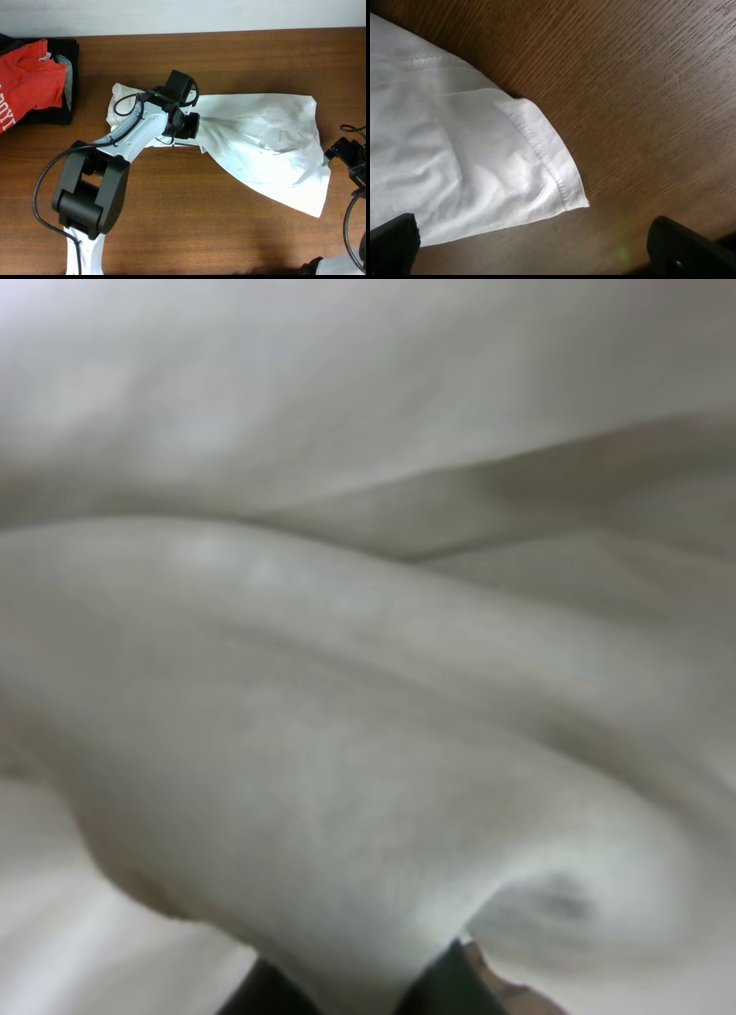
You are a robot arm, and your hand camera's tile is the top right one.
What's the distance from my viewpoint to the spot at pixel (520,242)?
about 243 millimetres

Is the spot at pixel (424,135) further away from the camera than the spot at pixel (426,254)? Answer yes or no.
no

If I'm looking through this camera, how far away is the shirt @ (543,168)?
about 184 millimetres

Determine whether the spot at pixel (506,158) or the spot at pixel (435,102) is closer to the camera.
the spot at pixel (435,102)

Say how far the shirt @ (543,168) is from the spot at pixel (520,242).
about 103 millimetres

